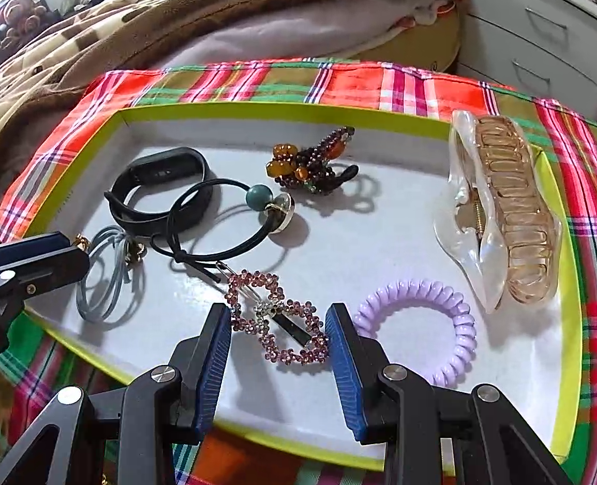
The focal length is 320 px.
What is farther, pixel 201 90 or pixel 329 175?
pixel 201 90

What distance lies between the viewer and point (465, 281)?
0.434ft

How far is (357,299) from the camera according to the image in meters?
0.14

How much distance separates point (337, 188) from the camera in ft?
0.55

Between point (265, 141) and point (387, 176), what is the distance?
0.244 ft

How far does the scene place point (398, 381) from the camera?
0.08 meters

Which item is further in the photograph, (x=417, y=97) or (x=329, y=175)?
(x=417, y=97)

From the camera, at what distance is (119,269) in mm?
150

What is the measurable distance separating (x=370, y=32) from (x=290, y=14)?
0.529 feet

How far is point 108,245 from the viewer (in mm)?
163

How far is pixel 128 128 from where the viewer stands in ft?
0.66

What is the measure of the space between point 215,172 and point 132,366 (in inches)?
4.67

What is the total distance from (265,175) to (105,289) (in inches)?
4.32

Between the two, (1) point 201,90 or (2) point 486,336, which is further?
(1) point 201,90

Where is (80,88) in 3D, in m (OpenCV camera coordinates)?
(-0.308, -0.220, 0.337)

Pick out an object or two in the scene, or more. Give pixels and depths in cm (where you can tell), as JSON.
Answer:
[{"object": "lilac spiral tie", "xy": [422, 330]}, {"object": "pink rhinestone hair clip", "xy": [249, 286], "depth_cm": 13.8}]

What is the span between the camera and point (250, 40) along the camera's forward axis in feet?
1.28

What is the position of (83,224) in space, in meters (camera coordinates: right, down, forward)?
(-0.141, -0.011, 0.176)
